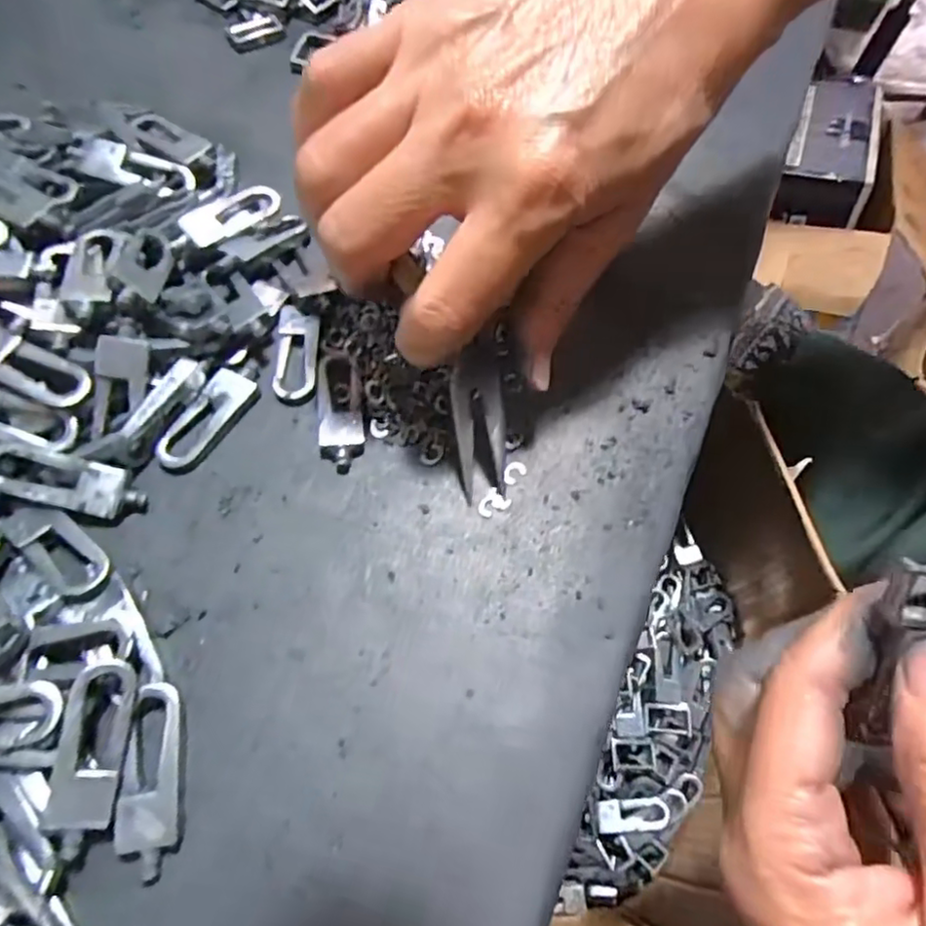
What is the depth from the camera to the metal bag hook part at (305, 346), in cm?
22.3
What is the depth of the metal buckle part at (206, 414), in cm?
21.2
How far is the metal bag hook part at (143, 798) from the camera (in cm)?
16.3
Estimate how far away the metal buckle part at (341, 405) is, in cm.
21.5
